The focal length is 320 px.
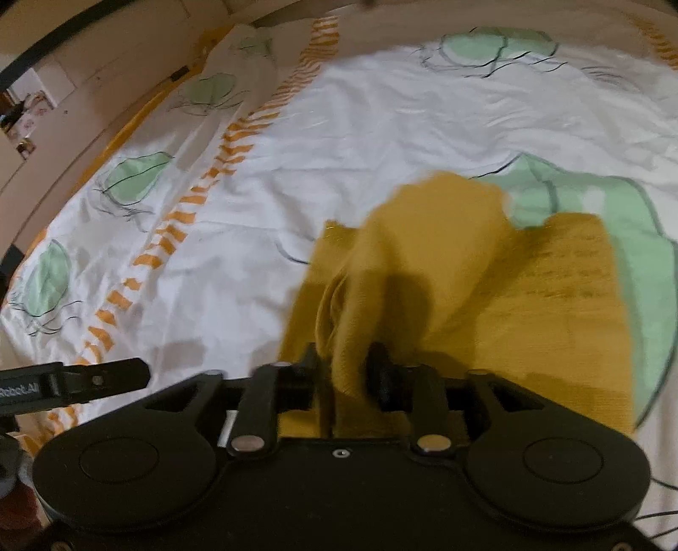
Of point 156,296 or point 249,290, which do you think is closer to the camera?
point 249,290

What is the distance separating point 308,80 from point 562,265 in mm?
534

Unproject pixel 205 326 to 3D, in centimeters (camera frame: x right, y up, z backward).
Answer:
(-10.8, -3.9, -23.2)

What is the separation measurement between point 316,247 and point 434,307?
0.381 ft

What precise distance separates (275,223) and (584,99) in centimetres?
35.5

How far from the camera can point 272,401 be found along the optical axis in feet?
0.243

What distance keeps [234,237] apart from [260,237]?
1.36 inches

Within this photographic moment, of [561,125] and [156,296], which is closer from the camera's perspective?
[561,125]

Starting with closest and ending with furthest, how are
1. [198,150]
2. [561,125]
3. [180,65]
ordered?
[561,125]
[198,150]
[180,65]

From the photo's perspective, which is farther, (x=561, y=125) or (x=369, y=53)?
(x=369, y=53)

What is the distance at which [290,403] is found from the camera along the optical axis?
9.5 centimetres

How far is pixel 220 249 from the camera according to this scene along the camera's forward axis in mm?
287

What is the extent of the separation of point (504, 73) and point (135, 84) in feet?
2.789

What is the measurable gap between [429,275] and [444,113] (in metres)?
0.254

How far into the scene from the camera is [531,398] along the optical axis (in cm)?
6.8

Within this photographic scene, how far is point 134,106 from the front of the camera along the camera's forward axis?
0.603 metres

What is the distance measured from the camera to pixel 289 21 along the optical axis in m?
0.718

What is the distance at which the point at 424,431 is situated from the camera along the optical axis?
60 mm

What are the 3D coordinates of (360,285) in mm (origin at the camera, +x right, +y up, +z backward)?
(8, -3, -131)

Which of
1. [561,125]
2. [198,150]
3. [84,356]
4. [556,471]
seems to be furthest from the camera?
[198,150]

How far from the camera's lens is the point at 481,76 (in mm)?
326

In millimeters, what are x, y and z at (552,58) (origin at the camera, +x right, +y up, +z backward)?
(288, 301, -281)

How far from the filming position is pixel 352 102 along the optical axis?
1.225ft
